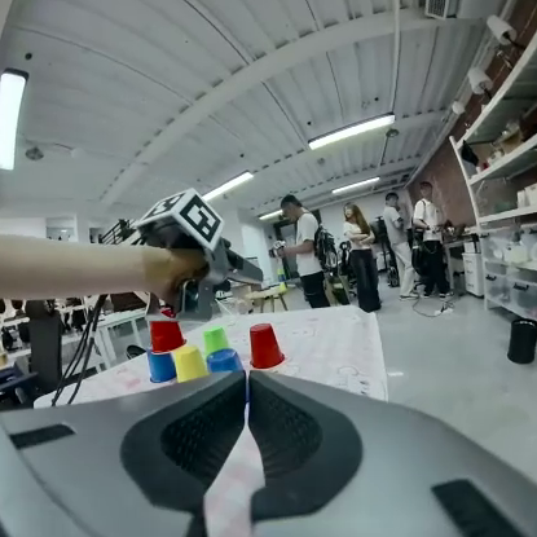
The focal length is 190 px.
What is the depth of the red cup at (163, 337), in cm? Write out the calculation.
Physical size: about 6.4 cm
Edge pixels: (150, 337), (183, 337)
Apparent size = 183 - 150 = 33 px
Distance from the camera = focal length * physical size / apparent size = 190 * 6.4 / 33 = 36.8 cm
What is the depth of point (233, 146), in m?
2.683
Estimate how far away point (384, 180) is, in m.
4.368
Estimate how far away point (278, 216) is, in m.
5.259
